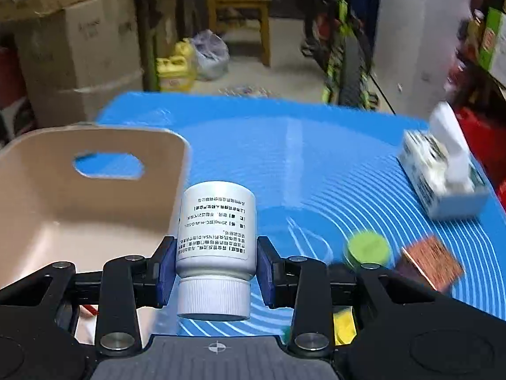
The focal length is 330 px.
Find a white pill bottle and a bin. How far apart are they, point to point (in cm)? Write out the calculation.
White pill bottle: at (217, 235), depth ≈ 12.1 cm
Bin: at (43, 204), depth ≈ 35.4 cm
Difference across the image ≈ 20.7 cm
Depth difference = 35.4 - 12.1 = 23.3 cm
Straight-line distance = sqrt(difference across the image^2 + depth difference^2) = sqrt(20.7^2 + 23.3^2) = 31.2 cm
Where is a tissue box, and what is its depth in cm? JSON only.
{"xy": [440, 178], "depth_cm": 34.4}
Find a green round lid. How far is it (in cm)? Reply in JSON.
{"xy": [367, 248], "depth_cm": 30.8}
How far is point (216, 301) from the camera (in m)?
0.11
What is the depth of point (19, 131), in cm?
103.1
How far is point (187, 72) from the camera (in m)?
1.52
